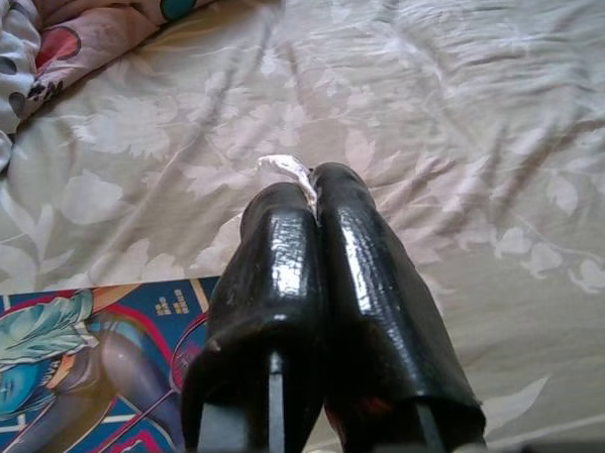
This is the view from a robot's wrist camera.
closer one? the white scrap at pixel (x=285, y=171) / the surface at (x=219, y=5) The white scrap at pixel (x=285, y=171).
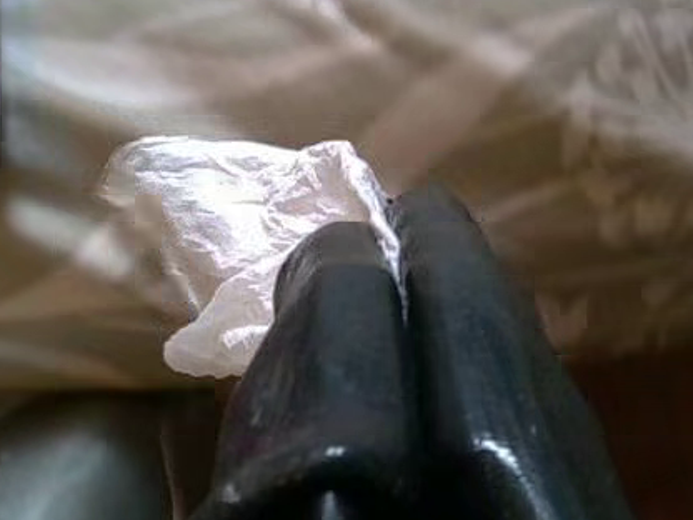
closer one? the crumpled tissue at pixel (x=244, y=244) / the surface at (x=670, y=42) The crumpled tissue at pixel (x=244, y=244).
